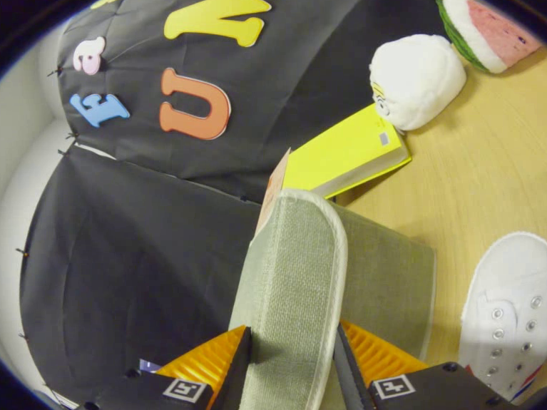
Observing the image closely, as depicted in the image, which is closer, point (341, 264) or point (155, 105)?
point (341, 264)

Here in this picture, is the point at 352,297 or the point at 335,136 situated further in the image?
the point at 335,136

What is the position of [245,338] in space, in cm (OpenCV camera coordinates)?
(-1.7, 8.4, 10.6)

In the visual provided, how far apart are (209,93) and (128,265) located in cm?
91.2

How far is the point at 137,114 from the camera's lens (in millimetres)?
762

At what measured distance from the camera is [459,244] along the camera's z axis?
181 millimetres

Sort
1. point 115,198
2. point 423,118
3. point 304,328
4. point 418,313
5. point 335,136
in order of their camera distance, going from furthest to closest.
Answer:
point 115,198
point 335,136
point 423,118
point 418,313
point 304,328

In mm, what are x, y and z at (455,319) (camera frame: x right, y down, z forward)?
(172, 120, 138)

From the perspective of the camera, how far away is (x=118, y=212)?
0.929m

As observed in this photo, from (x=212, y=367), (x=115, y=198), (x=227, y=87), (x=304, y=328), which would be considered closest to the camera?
(x=212, y=367)

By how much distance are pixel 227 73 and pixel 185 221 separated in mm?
738

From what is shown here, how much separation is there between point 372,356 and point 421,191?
0.272m

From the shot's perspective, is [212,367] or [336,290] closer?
[212,367]

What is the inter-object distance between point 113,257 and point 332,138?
1.086 metres

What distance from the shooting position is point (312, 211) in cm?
13.9

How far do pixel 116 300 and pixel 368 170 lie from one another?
1.193 meters

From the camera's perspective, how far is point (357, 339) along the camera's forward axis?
0.091 metres

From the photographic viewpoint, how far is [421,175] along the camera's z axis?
27.8 cm

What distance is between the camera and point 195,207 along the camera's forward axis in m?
1.024

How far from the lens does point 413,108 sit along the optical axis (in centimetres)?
24.6

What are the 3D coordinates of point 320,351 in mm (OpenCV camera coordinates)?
(25, 92, 100)

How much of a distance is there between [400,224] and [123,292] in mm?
1159

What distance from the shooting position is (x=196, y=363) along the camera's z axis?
73 mm
